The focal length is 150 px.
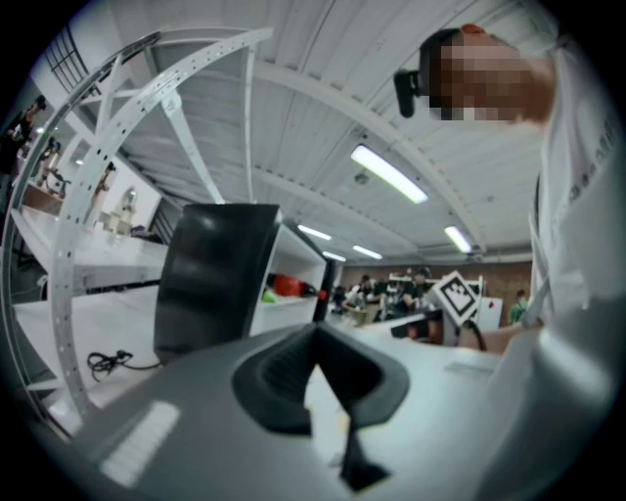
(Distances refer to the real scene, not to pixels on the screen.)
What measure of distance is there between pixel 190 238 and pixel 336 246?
495.9cm

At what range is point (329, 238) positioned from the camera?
442.4 centimetres

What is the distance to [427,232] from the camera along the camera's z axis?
10.277ft

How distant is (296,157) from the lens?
211.9 cm

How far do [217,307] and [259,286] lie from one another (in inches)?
3.40

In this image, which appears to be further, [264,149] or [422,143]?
[264,149]

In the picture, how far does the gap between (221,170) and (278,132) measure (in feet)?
3.659

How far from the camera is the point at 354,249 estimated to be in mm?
5062

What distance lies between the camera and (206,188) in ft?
1.861

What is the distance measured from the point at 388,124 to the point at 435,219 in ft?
7.601

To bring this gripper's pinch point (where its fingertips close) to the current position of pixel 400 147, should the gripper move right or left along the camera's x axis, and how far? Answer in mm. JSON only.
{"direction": "right", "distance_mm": 919}

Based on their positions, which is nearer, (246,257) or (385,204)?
(246,257)

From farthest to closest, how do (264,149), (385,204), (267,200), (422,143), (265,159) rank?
(267,200) → (385,204) → (265,159) → (264,149) → (422,143)

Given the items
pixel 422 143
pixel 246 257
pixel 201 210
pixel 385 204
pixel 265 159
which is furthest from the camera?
pixel 385 204

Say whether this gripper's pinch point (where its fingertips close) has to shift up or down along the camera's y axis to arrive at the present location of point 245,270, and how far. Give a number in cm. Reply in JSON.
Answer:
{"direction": "up", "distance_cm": 2.3}

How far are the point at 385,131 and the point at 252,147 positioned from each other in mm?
2008

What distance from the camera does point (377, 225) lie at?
3.552 m

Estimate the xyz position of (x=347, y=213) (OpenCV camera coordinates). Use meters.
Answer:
(0.761, -0.848, 3.274)

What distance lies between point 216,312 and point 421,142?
221.8 cm

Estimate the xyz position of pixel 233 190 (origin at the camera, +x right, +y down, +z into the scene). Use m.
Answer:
(-0.926, -0.691, 1.490)

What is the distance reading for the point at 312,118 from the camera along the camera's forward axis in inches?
55.44

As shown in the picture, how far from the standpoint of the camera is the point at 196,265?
245 millimetres

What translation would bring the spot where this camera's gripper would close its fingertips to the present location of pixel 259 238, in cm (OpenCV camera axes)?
(-9.2, -7.3, 10.8)

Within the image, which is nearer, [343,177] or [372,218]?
[343,177]

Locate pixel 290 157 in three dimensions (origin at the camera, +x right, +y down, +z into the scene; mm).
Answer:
(-380, -1519, 2136)

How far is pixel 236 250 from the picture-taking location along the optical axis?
0.224m

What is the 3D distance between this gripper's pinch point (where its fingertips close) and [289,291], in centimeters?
36.1
